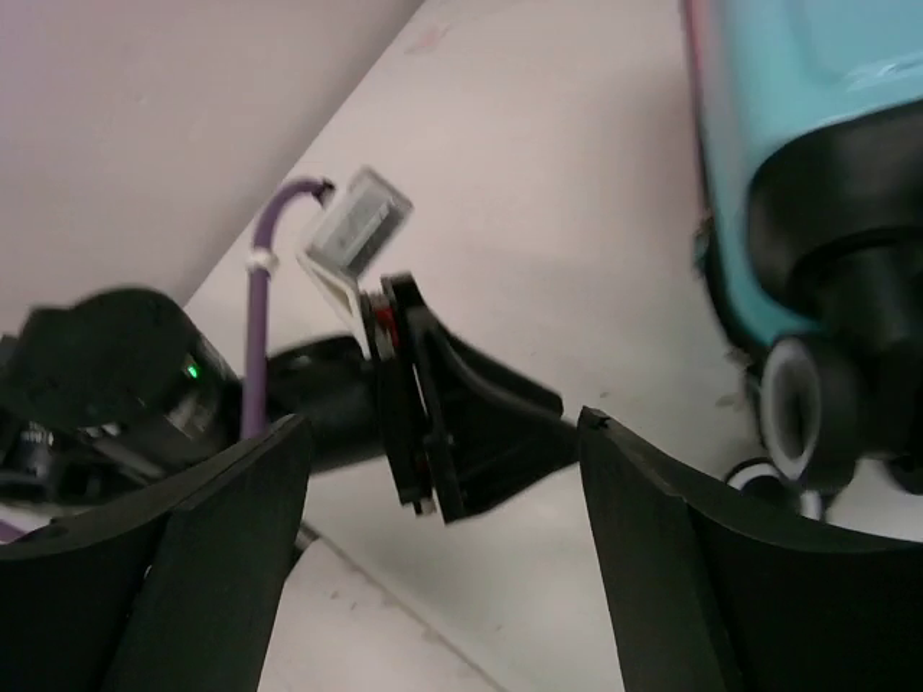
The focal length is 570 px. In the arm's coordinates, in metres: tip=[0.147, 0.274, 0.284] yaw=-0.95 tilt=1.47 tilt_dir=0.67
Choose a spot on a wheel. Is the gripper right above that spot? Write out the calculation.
Wheel: at (809, 382)
Where the gripper would land: (635, 584)
Error right in the image ≈ 0.096 m
Error up in the image ≈ 0.022 m
Image right, in the arm's axes = (cos(yaw), sin(yaw)) = (cos(-0.95), sin(-0.95)) = (0.582, -0.813)
Image up, in the arm's axes = (-sin(yaw), cos(yaw)) = (0.813, 0.582)
Move = error right · image right + error up · image up = 0.096 · (0.582, -0.813) + 0.022 · (0.813, 0.582) = (0.074, -0.065) m
Target = tip + move = (0.147, 0.274) + (0.074, -0.065) = (0.221, 0.209) m
Length of the move = √(0.074² + (-0.065)²) = 0.098 m
Lined up (within 0.02 m)? 0.098 ≥ 0.02, so no
